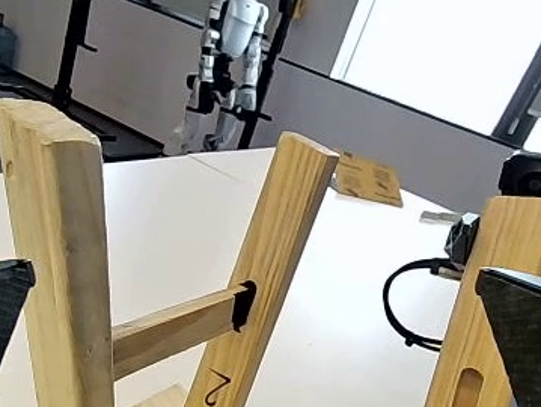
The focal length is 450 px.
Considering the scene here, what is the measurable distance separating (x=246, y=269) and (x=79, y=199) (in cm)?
12.9

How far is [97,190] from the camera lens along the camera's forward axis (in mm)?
151

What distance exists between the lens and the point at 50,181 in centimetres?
13.9

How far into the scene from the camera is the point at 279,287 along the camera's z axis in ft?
0.830

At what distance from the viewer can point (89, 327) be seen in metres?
0.168

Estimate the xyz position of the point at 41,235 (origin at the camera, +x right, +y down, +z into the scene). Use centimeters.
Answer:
(-7.6, 1.1, 15.2)

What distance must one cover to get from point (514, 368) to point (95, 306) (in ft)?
0.454

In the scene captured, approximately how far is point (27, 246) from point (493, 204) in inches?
8.04

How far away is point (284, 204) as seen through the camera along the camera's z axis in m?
0.243

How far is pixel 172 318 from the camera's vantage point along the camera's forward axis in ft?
0.709

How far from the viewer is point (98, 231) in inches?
6.18

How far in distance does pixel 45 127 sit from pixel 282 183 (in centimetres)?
12.7

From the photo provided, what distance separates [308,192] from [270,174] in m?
0.024

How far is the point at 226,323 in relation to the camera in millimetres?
251

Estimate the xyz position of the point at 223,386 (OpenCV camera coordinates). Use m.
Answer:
(-0.029, 0.115, 0.279)

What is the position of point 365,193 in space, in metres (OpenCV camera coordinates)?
(0.235, -0.023, 1.139)

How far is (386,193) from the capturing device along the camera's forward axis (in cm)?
118.6
